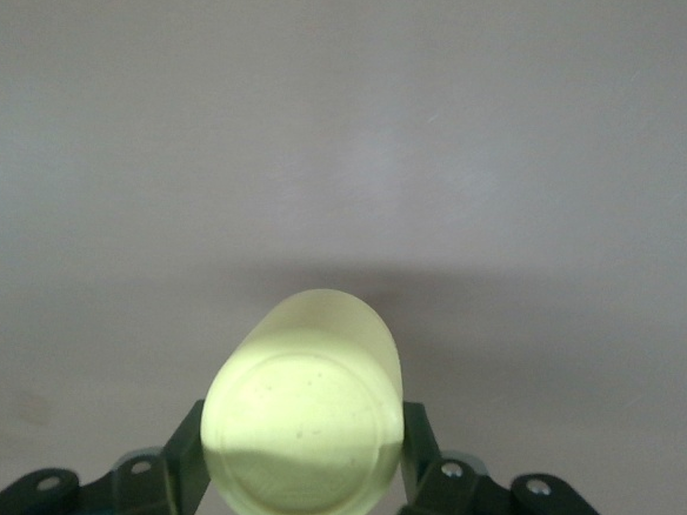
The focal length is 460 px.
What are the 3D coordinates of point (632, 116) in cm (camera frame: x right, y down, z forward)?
(18.8, -9.2, 29.4)

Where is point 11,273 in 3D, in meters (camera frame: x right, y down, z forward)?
(-0.255, 0.012, 0.345)

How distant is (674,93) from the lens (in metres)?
0.290

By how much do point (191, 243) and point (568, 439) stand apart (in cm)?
29.8

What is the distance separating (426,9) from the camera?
0.992 feet

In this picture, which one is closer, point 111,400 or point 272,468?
point 272,468

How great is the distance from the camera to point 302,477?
13.0 cm

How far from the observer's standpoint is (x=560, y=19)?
294 millimetres

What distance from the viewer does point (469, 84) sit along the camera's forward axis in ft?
0.992

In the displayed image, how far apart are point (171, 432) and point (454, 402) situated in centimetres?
21.1

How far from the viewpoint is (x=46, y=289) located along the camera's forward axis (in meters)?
0.343

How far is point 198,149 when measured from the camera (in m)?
0.324

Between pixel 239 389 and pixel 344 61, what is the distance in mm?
250

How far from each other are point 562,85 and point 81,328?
0.384 metres

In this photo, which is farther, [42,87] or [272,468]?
[42,87]

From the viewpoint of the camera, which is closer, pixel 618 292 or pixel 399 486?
pixel 618 292

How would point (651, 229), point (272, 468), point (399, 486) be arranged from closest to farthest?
1. point (272, 468)
2. point (651, 229)
3. point (399, 486)

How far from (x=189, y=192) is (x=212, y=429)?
0.756 ft

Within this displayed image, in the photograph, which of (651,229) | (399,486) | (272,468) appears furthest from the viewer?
(399,486)

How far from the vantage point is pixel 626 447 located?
0.307 m

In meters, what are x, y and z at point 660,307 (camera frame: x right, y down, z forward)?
(0.210, 0.033, 0.299)

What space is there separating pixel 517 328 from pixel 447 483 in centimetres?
22.3

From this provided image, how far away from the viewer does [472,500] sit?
0.104m
